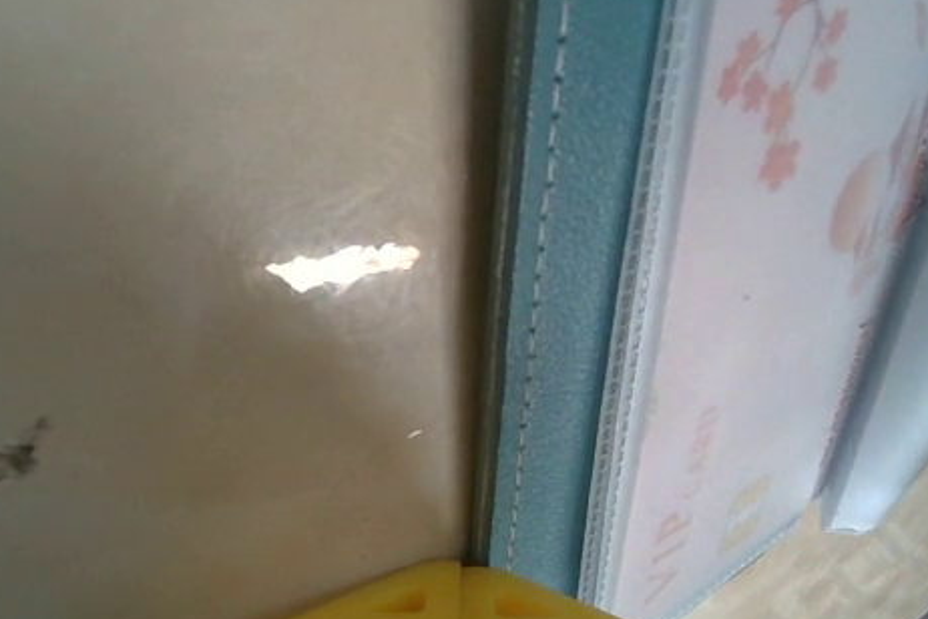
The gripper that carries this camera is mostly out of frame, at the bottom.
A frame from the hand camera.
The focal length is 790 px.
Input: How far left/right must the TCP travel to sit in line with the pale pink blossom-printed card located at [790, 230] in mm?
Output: 40 mm right
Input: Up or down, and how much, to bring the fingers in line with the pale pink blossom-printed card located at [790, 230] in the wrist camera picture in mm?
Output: 39 mm up
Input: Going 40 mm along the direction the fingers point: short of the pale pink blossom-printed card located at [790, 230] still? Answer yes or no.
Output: no
